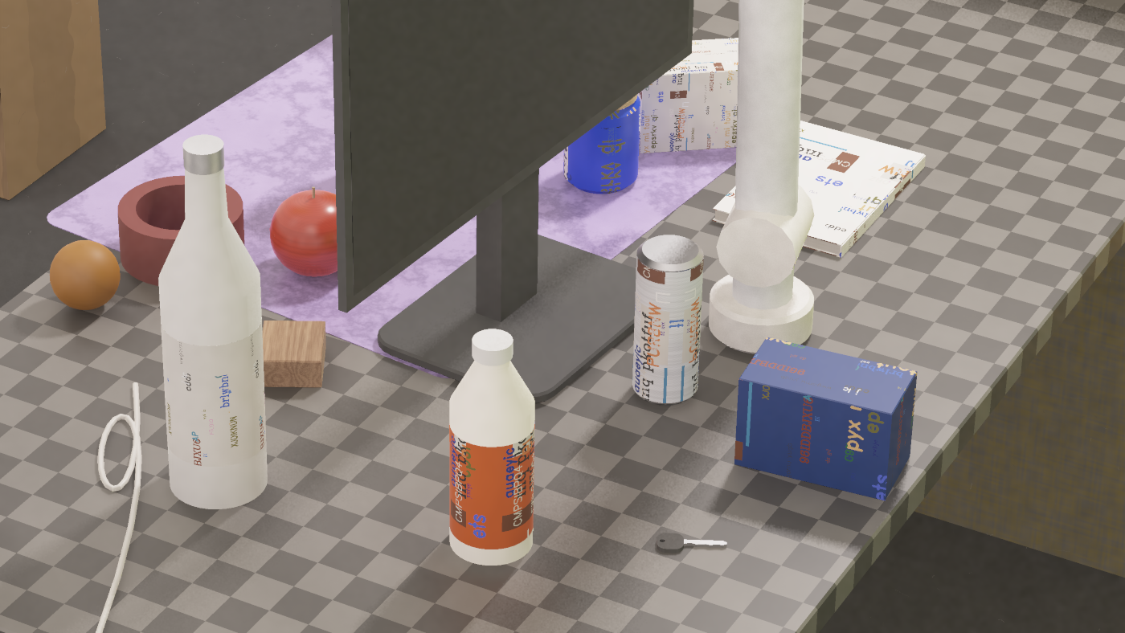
Distance (the can @ (667, 320), the ball @ (84, 275)):
1.6 feet
3D distance between the key @ (678, 543) and the monitor @ (478, 148):
1.2 feet
depth of the can @ (667, 320):
8.9 feet
the key @ (678, 543) camera range:
8.6 feet
measured depth of point (461, 461):
8.4 feet
lens-to-point (509, 464) distance:
8.3 feet
viewer distance to the monitor @ (478, 148):
8.9 feet
the ball @ (84, 275) depth value:
9.3 feet
